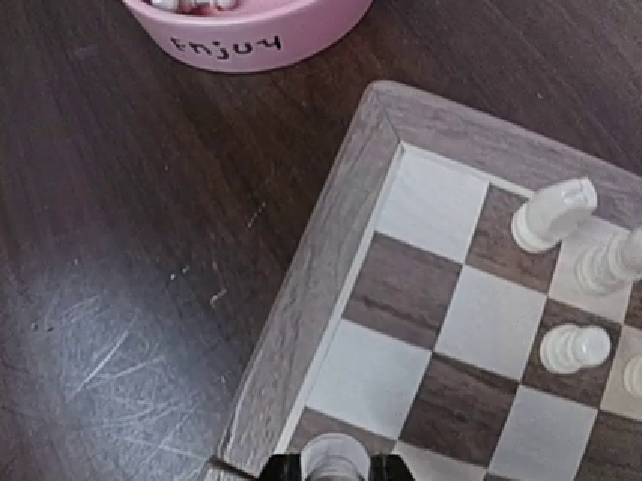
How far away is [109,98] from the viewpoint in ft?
0.696

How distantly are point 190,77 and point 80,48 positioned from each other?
66 millimetres

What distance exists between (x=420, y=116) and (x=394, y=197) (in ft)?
0.104

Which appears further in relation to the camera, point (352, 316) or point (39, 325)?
point (39, 325)

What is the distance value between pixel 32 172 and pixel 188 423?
131 millimetres

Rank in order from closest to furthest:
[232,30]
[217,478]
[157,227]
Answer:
[217,478] → [232,30] → [157,227]

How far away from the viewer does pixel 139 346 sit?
0.186m

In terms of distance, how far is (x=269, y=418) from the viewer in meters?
0.153

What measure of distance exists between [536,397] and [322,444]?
75 mm

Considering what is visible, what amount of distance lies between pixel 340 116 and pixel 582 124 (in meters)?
0.104

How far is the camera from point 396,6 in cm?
21.3

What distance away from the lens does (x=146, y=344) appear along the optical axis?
186mm

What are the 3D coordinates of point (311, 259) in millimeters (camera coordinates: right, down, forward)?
(-3, 6, 164)

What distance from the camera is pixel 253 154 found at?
20.1 centimetres

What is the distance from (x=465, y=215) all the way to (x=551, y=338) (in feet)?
0.161

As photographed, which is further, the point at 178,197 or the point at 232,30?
the point at 178,197

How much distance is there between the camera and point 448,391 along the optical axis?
0.496ft

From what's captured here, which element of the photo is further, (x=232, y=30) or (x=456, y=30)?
(x=456, y=30)

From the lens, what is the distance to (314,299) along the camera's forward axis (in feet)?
0.527

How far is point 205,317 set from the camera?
18.7 cm

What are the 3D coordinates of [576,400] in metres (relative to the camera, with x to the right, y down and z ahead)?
(0.083, 0.053, 0.147)

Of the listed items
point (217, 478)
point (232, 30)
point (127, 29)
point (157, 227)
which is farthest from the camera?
point (127, 29)

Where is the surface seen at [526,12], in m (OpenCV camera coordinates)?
(0.096, -0.105, 0.209)
